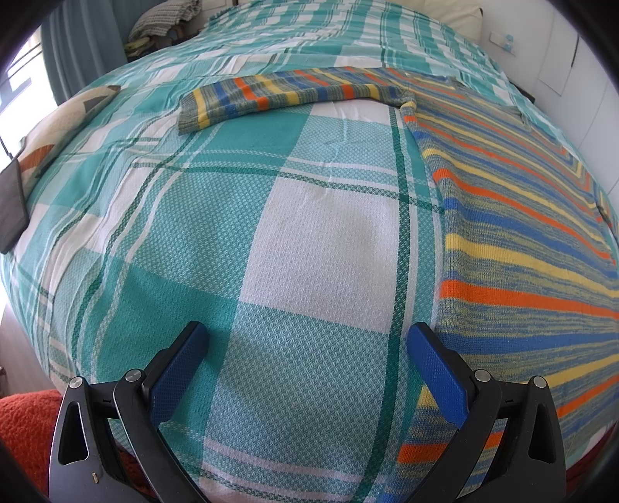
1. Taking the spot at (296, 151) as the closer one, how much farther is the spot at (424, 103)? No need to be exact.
2 in farther.
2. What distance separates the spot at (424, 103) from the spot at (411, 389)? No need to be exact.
Around 11 in.
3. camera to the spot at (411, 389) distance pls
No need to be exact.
Roughly 3 in.
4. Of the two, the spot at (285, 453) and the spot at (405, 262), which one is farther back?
The spot at (405, 262) sits farther back.
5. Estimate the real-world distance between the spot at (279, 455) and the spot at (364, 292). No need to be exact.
They're about 3 in apart.
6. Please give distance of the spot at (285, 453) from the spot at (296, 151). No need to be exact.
Somewhere around 7 in.
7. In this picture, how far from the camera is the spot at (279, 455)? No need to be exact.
3 in or so.
